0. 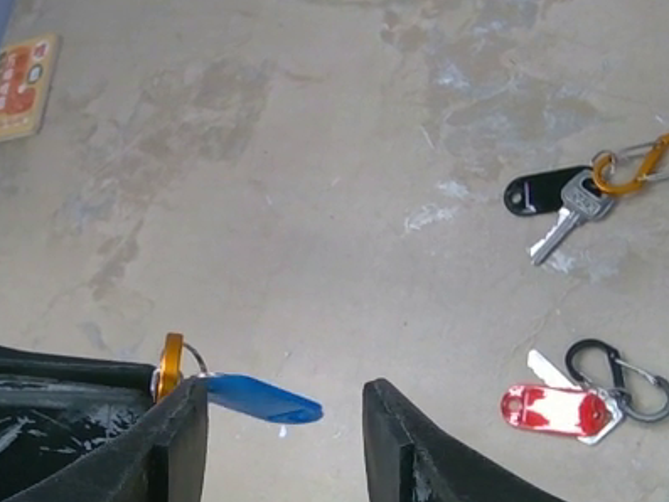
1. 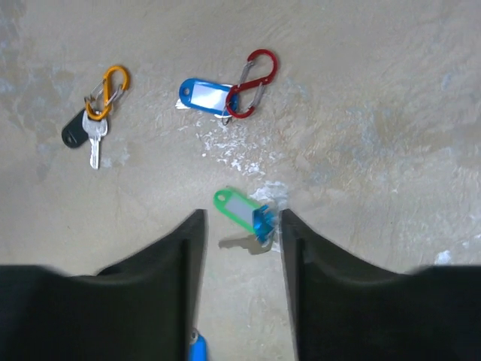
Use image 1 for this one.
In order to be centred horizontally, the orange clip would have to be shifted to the right.
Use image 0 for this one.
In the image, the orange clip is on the right.
